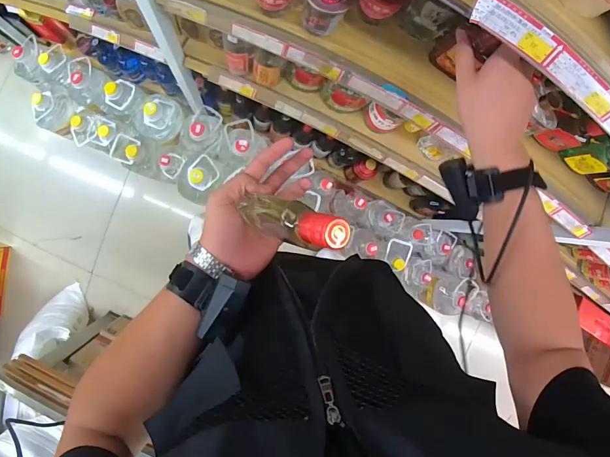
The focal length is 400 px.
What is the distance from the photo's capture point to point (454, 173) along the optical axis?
1.385 ft

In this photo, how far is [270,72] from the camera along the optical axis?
735 mm

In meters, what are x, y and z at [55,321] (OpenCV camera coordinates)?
(-0.838, 0.291, 1.131)

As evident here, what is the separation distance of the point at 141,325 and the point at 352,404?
230 mm

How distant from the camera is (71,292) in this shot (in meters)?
1.34

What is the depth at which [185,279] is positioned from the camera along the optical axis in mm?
389

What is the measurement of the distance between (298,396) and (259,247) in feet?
0.62

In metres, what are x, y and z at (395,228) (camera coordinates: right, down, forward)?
(0.306, -0.002, 1.331)

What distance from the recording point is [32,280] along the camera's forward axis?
1.39 m

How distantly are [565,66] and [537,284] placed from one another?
8.38 inches

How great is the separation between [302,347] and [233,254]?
13.2 centimetres

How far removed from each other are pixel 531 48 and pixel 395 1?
24.5 cm

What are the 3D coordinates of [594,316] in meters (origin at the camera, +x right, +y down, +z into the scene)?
(0.999, 0.277, 1.095)

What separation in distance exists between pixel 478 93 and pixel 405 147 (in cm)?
50.7

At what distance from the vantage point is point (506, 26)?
0.29 meters

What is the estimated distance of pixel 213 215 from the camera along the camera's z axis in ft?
1.31

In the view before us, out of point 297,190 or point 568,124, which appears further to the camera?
point 568,124

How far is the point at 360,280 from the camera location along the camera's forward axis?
401mm

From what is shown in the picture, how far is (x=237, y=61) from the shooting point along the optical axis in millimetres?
743
